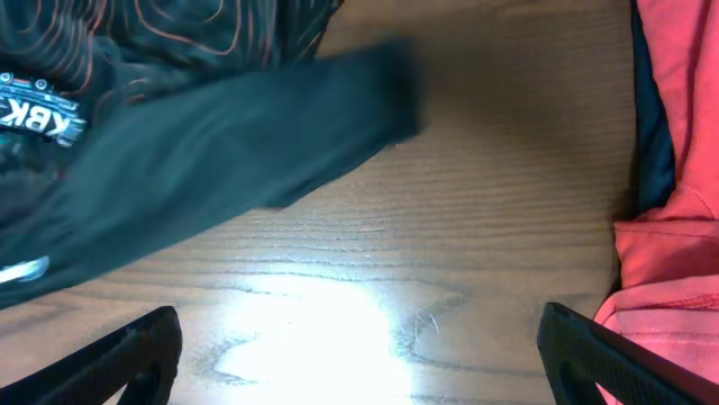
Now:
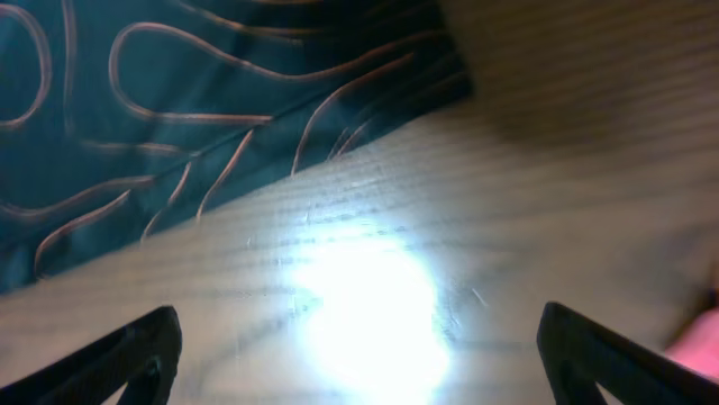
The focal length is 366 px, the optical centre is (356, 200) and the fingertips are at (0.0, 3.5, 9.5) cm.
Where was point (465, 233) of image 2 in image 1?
[421, 274]
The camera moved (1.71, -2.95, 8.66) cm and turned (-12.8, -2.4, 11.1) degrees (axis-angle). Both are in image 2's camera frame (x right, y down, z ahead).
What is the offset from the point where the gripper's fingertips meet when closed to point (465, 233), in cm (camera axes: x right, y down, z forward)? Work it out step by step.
Same point in image 1: (421, 274)
Lens distortion: small
With the camera's turn undone = (421, 274) rotated by (12.8, 2.4, -11.1) degrees = (441, 177)
Disparity in y = 177 - 233 = -56 px
Pixels from centre = 177 - 200 = -23 px
Depth = (focal length * move down - pixels from centre * move ahead) / disparity = (366 * (-2.95) - (-23) * 8.66) / (-56) = (-1079.7 - (-199.18)) / (-56) = -880.52 / (-56) = 15.7 cm
Right of the camera = (x - centre x) * depth / focal length = (465 - 356) * 15.7 / 366 = 4.7 cm
Down from the camera = (y - centre y) * depth / focal length = (233 - 200) * 15.7 / 366 = 1.4 cm
From the fingertips = (right, down, depth) - fingertips = (4.7, 1.4, 15.7) - (0.0, 3.5, 9.5) = (4.7, -2.1, 6.2) cm
Would closing now pinch that exact spot? no
